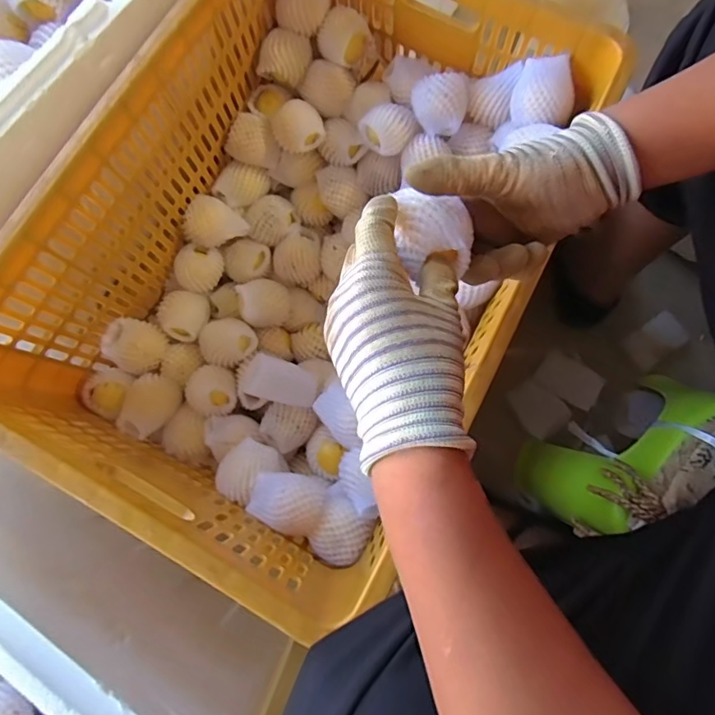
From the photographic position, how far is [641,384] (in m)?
0.676

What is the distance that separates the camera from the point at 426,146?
21.72 inches

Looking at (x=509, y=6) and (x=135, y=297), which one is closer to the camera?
(x=509, y=6)

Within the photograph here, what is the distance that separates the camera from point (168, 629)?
50.6cm

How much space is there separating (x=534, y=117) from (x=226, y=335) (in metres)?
0.427

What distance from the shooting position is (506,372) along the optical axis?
68.7cm

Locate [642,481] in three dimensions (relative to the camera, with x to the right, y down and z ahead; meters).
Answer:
(0.266, 0.112, 0.473)

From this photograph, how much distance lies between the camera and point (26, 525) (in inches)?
19.92

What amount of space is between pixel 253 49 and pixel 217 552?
54.4cm

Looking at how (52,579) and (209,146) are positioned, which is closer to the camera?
(52,579)

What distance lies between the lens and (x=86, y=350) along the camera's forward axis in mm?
603

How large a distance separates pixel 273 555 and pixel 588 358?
1.582 ft

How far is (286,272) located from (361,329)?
1.350 feet

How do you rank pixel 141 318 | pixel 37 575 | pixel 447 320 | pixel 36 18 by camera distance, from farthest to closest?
pixel 141 318 > pixel 36 18 > pixel 37 575 > pixel 447 320

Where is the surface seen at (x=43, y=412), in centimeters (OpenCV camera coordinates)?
(-30.0, 5.0, 50.2)

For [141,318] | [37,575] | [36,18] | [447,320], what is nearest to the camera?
[447,320]

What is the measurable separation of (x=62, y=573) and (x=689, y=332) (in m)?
0.791

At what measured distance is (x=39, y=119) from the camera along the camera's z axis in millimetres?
485

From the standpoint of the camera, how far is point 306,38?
0.572 meters

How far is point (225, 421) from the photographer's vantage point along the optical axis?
60.9cm

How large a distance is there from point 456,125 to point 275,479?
0.431 metres

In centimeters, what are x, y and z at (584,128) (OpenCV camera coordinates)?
(14.3, -14.5, 29.9)
